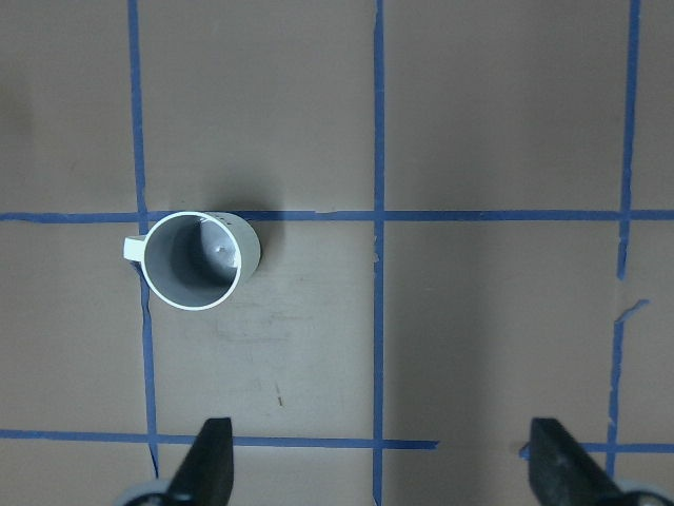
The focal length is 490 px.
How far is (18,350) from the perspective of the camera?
517 millimetres

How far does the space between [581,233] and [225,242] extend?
35.5cm

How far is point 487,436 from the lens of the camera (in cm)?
50.6

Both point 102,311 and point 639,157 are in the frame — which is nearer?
point 639,157

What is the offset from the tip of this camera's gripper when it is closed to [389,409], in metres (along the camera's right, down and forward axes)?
(0.038, 0.105, 0.346)

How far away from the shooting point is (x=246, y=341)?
50.6 centimetres

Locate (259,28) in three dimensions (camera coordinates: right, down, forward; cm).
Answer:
(-8.0, -21.6, 47.2)

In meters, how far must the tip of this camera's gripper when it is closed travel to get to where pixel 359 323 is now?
0.339

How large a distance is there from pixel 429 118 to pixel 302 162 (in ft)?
0.429

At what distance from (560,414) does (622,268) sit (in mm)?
161

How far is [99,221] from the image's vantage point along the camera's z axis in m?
0.499

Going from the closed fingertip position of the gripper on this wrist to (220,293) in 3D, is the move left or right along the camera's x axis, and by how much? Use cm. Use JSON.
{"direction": "left", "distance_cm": 12.9}

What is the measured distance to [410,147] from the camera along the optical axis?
0.478 meters

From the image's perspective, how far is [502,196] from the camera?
0.479 meters

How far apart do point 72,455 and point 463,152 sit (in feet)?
1.719

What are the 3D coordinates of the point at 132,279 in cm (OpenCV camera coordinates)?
(-21.7, 2.9, 50.4)

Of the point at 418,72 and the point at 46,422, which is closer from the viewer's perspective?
the point at 418,72

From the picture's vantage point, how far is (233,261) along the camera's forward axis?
0.497m

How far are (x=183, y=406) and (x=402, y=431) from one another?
23.3cm

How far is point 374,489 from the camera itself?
0.517 meters

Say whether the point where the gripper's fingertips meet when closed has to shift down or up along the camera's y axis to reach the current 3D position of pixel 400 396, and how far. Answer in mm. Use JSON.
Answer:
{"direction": "down", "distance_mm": 91}

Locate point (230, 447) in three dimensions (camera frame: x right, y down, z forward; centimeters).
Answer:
(-3.3, 5.7, 14.3)

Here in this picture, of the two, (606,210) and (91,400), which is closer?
(606,210)

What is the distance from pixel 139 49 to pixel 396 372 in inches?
16.28

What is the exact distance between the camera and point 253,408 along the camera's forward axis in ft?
1.684
